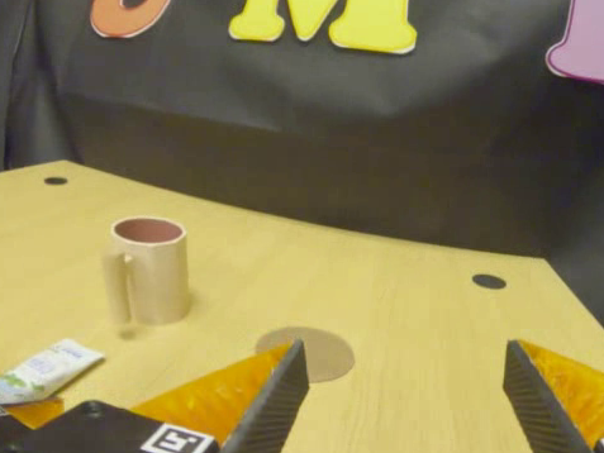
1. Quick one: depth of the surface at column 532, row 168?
Somewhere near 57.6 centimeters.
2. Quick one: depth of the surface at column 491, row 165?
Somewhere near 60.2 centimeters.
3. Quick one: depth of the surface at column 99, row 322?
Somewhere near 38.3 centimeters.
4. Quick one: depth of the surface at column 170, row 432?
Somewhere near 8.8 centimeters.
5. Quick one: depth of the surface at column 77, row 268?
Somewhere near 48.6 centimeters.
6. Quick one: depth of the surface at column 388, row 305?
Somewhere near 49.6 centimeters.
